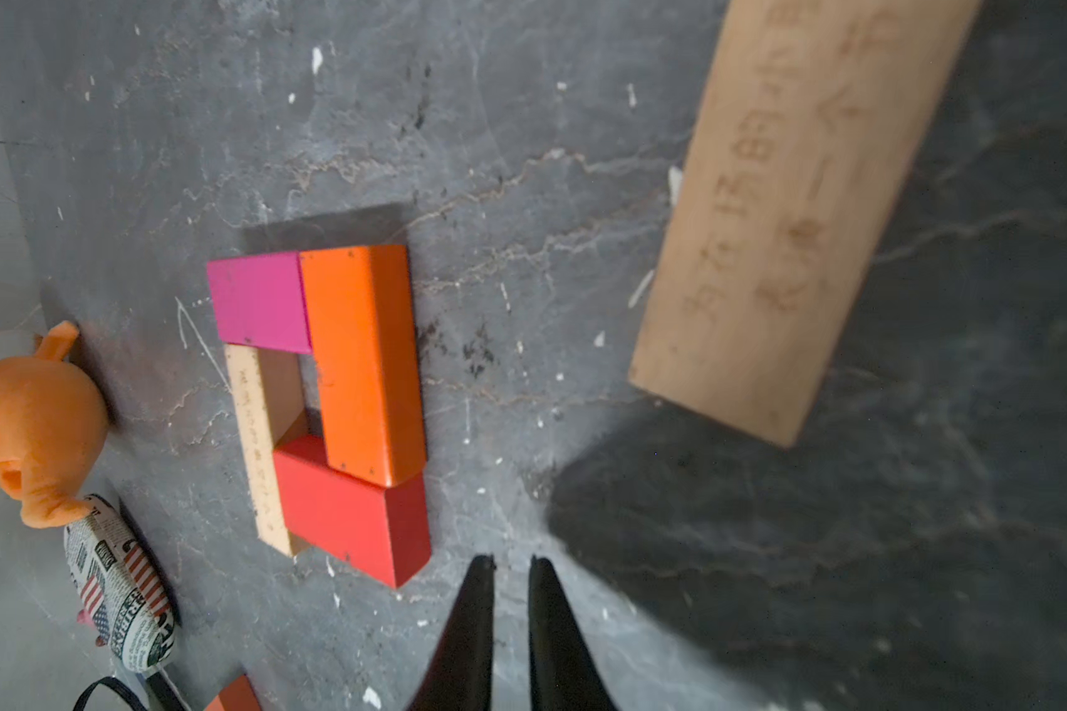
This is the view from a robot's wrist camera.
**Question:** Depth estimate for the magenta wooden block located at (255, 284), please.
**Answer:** 13.3 centimetres from the camera.

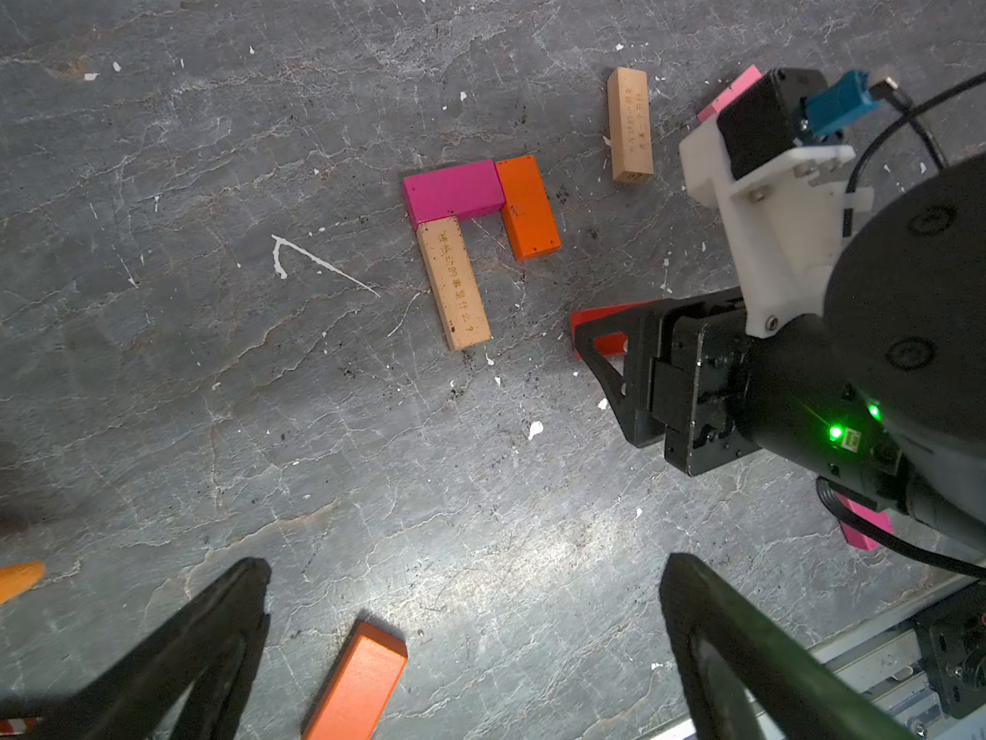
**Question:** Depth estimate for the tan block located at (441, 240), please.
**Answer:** 25.3 centimetres from the camera.

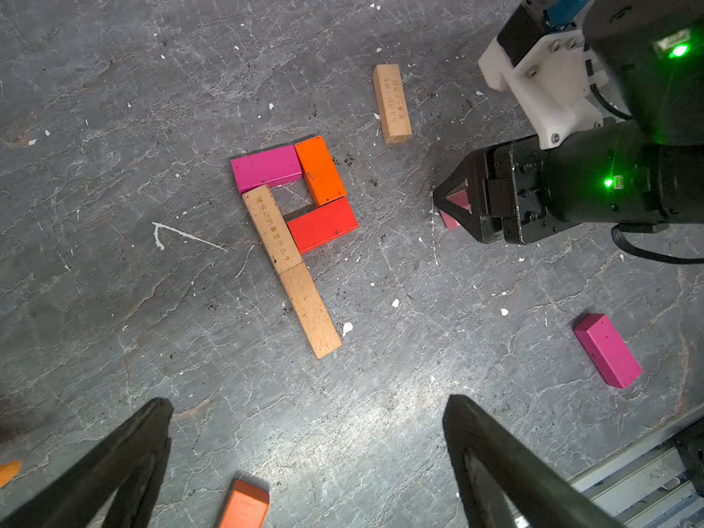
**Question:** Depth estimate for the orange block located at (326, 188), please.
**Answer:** 27.4 centimetres from the camera.

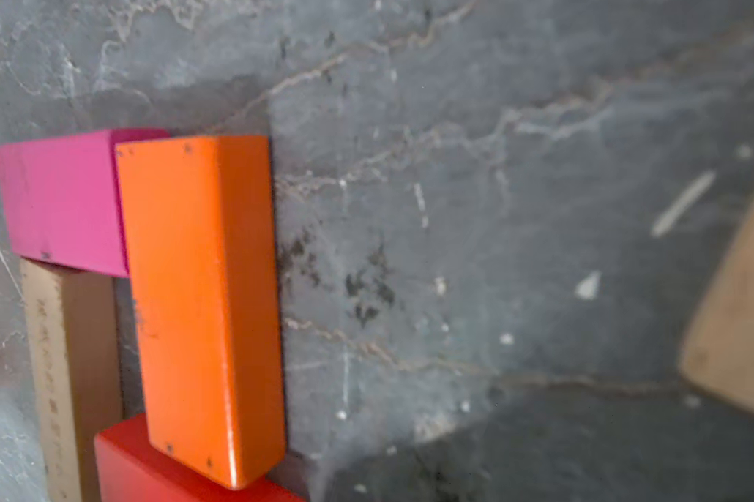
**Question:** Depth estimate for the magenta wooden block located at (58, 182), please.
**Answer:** 11.4 centimetres from the camera.

